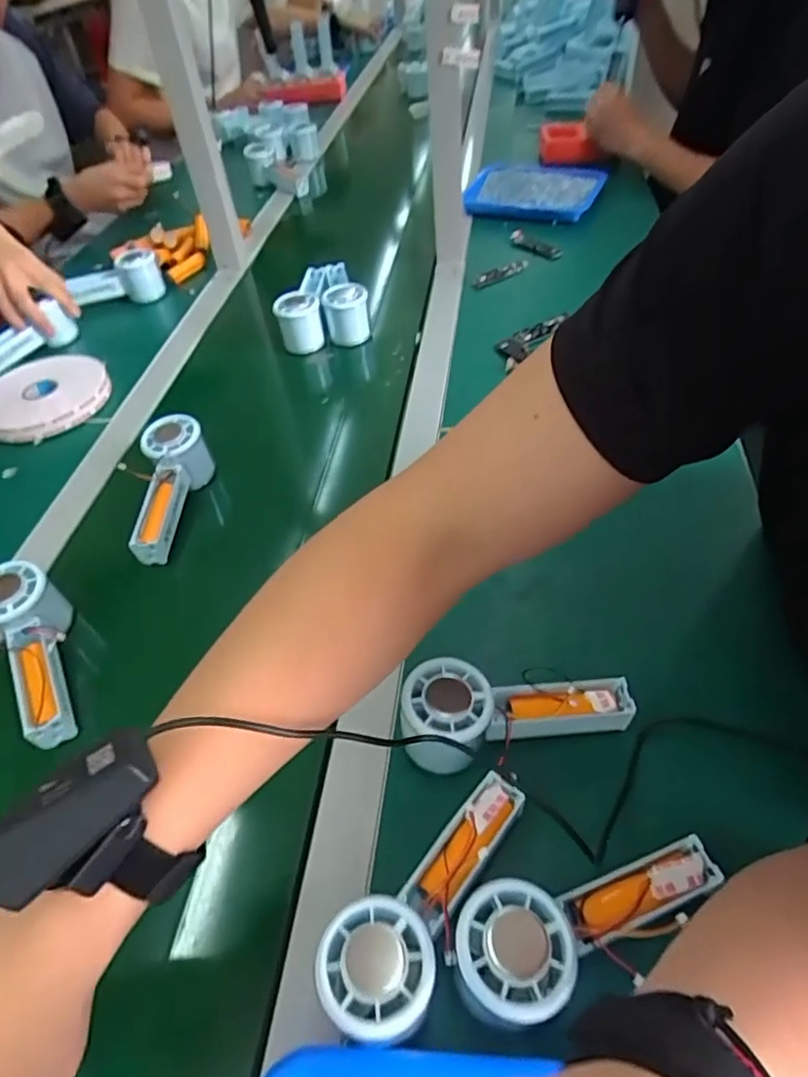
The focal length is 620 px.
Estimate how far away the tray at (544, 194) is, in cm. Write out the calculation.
Opposite edges: (465, 188), (598, 197)
True span ≈ 22.7 cm
Apparent span = √((598 − 465)² + (197 − 188)²) = 133 px
Distance = focal length × true span ÷ apparent span = 620 × 22.7 ÷ 133 = 105.8 cm
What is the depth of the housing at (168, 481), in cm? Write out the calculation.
Opposite edges: (180, 414), (163, 566)
True span ≈ 15.0 cm
Apparent span = √((180 − 163)² + (566 − 414)²) = 153 px
Distance = focal length × true span ÷ apparent span = 620 × 15.0 ÷ 153 = 60.8 cm
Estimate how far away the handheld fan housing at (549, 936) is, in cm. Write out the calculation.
Opposite edges: (471, 1013), (694, 835)
True span ≈ 14.8 cm
Apparent span = √((694 − 471)² + (1013 − 835)²) = 285 px
Distance = focal length × true span ÷ apparent span = 620 × 14.8 ÷ 285 = 32.2 cm
